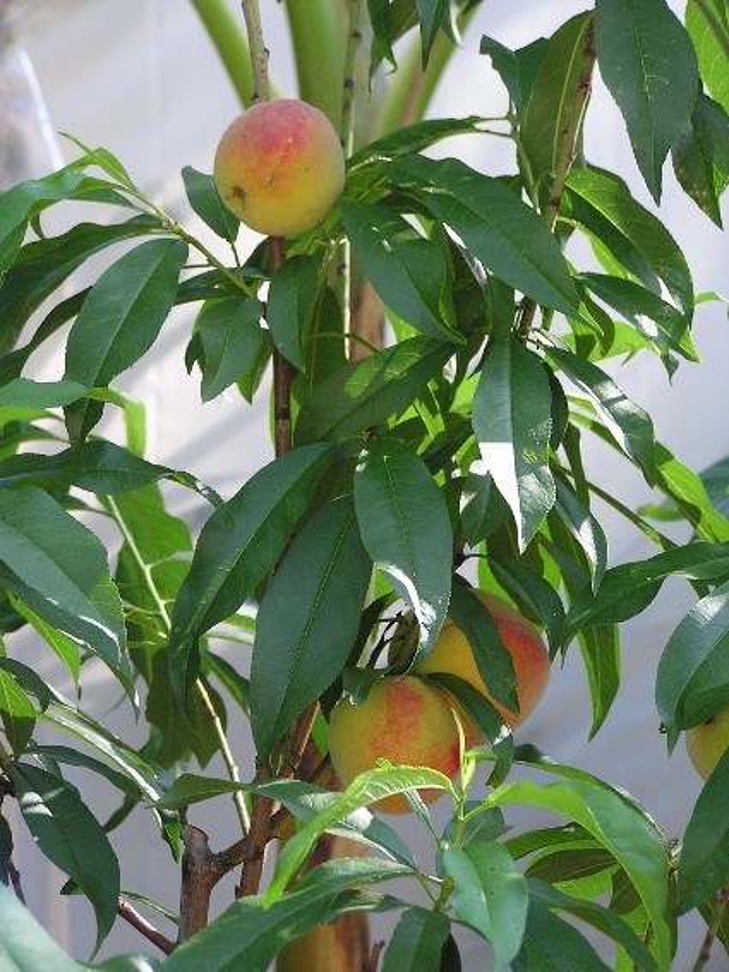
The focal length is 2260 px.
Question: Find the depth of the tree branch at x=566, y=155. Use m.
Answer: 1.149 m.

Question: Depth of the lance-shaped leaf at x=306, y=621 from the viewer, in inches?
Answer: 42.0 in.

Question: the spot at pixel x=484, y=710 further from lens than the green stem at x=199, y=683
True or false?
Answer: False.

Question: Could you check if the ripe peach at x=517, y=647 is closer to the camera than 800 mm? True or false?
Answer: False.

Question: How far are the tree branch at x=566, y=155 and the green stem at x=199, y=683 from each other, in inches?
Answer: 14.8 in.

